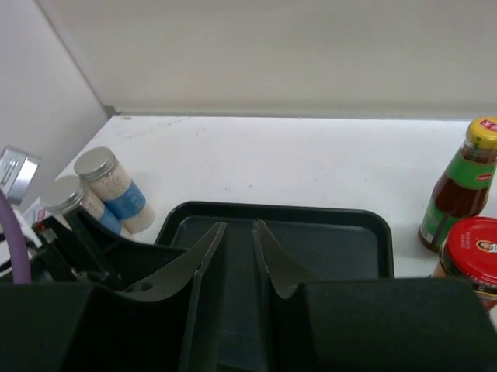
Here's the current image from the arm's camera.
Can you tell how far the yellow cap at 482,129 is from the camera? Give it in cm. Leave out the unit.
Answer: 27.2
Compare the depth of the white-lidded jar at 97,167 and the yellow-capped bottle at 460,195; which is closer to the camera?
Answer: yellow-capped bottle
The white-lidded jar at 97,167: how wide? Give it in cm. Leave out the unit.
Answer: 5.4
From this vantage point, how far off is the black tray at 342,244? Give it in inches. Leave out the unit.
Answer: 17.1
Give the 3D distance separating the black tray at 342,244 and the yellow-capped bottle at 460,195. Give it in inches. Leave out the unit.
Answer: 6.4
